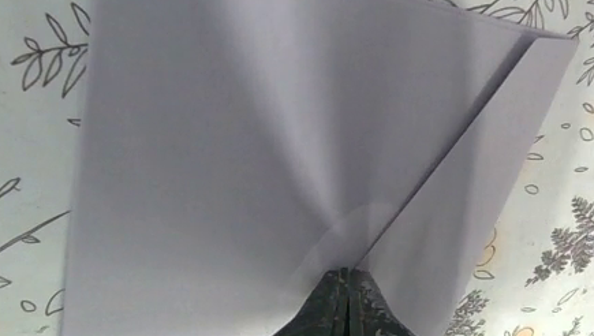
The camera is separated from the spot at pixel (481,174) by 15 cm.
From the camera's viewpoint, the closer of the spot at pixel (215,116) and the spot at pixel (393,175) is the spot at pixel (215,116).
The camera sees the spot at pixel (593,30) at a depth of 14 cm.
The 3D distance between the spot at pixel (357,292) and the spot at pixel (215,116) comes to 5 cm.
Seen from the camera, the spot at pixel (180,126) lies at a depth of 12 cm.
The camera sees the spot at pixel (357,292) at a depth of 12 cm.
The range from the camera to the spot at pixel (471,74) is 13 cm.
